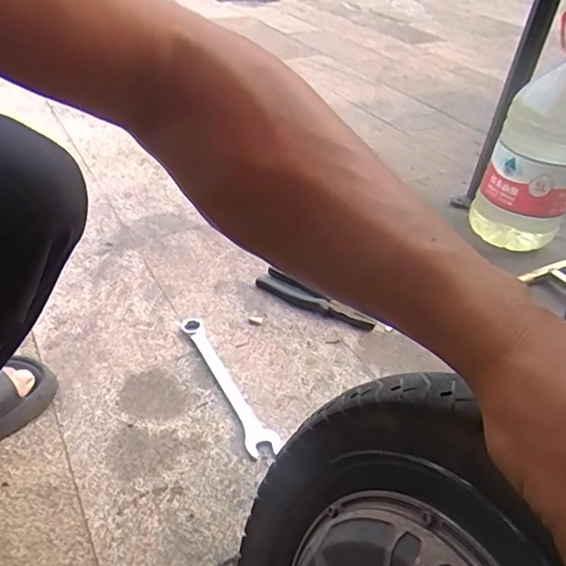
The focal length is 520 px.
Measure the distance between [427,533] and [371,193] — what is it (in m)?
0.180

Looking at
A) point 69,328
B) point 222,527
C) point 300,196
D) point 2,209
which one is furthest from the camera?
point 69,328

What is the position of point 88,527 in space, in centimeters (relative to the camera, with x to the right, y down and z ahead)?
(-19.9, 24.9, 50.4)

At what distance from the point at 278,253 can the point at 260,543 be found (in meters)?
0.267

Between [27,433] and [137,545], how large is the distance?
0.637ft

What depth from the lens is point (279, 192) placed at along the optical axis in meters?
0.231

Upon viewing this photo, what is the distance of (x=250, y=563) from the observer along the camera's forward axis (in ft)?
1.324

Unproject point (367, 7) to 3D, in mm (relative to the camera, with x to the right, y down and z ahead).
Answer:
(402, -1322, 2598)

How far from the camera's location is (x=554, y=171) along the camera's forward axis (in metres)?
0.912

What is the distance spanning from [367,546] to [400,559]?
2.4 cm

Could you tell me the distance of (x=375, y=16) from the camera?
96.56 inches

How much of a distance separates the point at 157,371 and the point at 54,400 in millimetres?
131

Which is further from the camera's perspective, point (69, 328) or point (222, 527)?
point (69, 328)

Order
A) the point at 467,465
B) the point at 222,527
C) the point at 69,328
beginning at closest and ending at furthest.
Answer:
1. the point at 467,465
2. the point at 222,527
3. the point at 69,328

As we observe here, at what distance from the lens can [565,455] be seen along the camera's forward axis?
0.187 m

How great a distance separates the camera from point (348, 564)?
11.83 inches

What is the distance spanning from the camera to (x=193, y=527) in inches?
20.29

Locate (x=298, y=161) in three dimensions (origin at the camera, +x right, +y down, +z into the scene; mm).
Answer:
(6, -53, 231)

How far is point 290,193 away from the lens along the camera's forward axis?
230mm

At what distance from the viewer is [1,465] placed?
544mm

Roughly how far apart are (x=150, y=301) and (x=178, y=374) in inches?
6.03

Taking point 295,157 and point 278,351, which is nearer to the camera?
point 295,157

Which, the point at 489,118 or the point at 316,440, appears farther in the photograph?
the point at 489,118
